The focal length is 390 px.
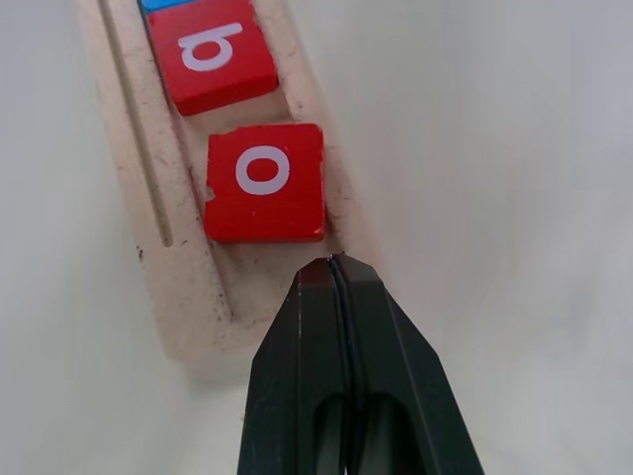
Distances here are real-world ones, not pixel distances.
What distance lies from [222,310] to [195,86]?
60mm

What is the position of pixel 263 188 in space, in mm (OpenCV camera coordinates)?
(-12, -12, 95)

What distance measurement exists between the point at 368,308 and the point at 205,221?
47 millimetres

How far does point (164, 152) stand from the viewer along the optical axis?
4.08 inches

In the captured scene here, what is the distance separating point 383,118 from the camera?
0.120 meters

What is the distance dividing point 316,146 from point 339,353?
5.5cm

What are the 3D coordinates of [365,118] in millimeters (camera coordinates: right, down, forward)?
(17, -37, 121)

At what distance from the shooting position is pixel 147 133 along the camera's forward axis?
0.345ft

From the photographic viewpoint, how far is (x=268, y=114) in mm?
111

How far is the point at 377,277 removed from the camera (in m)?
0.080

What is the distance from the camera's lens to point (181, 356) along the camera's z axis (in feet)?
0.295

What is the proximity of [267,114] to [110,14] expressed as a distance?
0.184ft

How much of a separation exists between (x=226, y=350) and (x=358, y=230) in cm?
4.4

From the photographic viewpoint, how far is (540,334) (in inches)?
4.06

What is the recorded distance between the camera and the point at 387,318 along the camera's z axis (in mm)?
69

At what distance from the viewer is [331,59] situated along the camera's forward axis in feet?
0.412

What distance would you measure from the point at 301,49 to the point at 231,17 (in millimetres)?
21

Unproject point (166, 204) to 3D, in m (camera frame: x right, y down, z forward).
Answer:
(-0.037, -0.008, 0.100)
